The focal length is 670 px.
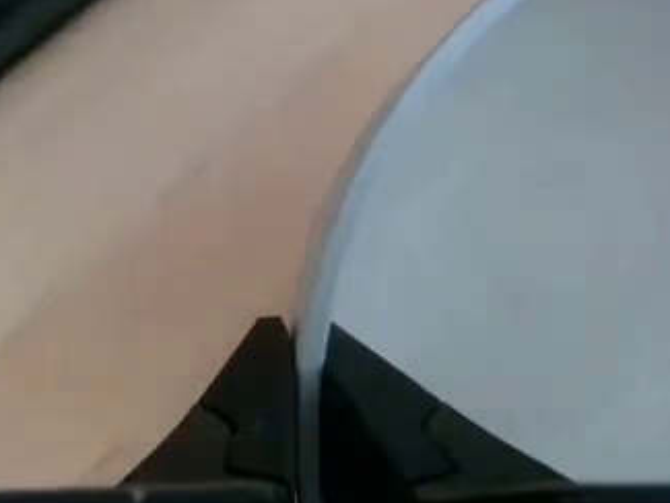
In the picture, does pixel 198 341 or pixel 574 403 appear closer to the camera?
pixel 574 403

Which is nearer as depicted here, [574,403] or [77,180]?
[574,403]

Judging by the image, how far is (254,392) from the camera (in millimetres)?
78

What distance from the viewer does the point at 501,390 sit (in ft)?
0.42

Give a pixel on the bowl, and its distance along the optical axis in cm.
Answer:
[635, 198], 12.8 cm

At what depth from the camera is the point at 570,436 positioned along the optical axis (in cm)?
13.4

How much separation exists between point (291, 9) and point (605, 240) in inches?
5.85

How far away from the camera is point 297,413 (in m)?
0.08

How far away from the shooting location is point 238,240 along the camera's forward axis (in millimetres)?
224

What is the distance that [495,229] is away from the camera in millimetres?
119

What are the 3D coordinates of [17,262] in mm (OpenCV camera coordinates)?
(-102, 4, 202)

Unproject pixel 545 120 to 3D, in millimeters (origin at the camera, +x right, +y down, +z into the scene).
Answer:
(34, -22, 115)

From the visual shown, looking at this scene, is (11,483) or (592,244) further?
(11,483)

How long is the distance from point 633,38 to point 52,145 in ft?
0.55

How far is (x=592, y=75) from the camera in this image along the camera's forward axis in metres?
0.12

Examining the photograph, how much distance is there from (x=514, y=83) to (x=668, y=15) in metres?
0.03

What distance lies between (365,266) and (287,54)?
0.479ft

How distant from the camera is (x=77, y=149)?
0.688 ft
